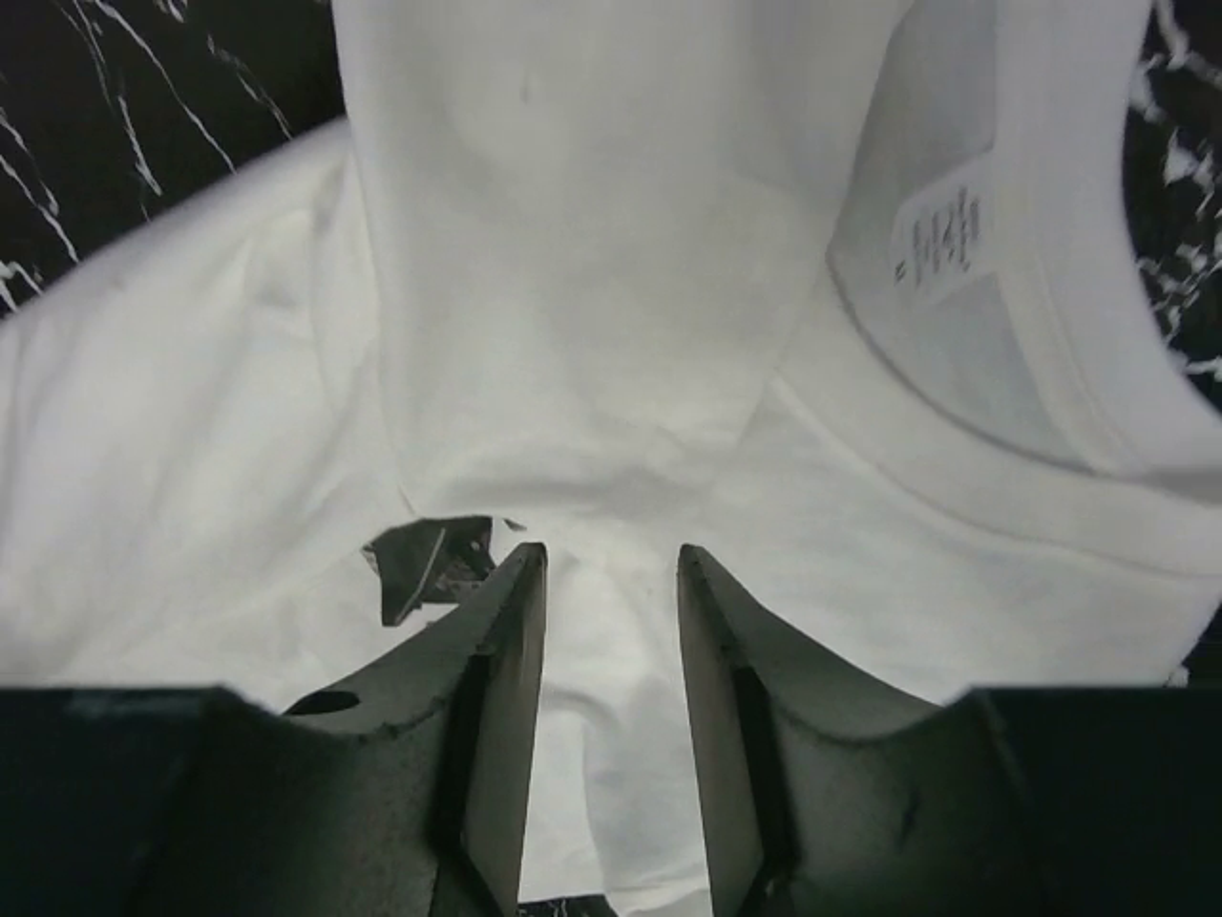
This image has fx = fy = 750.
In order to be centred horizontally, the size label would have to be shifted to the left.
Seen from the camera, the offset of the size label @ (944, 224) from the white cloth @ (583, 335) is 8.4 centimetres to the right, 1.8 centimetres up and 4.3 centimetres back.
